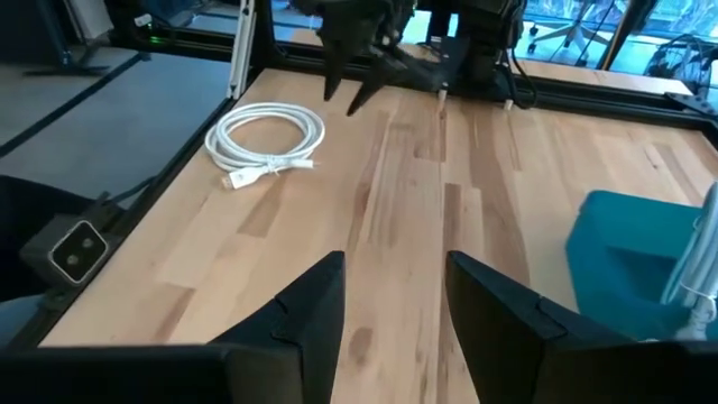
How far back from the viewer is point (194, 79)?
2.330 m

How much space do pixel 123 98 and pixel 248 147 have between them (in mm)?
2152

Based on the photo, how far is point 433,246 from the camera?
384 mm

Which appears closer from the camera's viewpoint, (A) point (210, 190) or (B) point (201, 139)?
(A) point (210, 190)

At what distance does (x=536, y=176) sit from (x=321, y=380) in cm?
47.1

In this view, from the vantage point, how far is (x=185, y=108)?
2088mm

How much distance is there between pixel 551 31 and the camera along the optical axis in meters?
3.083

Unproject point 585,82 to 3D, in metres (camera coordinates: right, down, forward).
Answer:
(0.401, -0.221, 0.661)

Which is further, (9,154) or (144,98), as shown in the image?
(144,98)

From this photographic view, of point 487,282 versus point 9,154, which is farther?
point 9,154

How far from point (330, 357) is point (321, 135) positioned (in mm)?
423

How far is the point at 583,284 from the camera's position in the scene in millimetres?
339

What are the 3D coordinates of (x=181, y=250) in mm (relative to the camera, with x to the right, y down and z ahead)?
(-183, 47, 357)

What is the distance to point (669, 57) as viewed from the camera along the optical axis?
2604mm

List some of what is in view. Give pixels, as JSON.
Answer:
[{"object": "cable", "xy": [267, 139]}]

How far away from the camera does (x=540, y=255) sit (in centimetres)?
38.5

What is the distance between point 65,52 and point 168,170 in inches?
106.89

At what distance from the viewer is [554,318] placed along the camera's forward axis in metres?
0.065
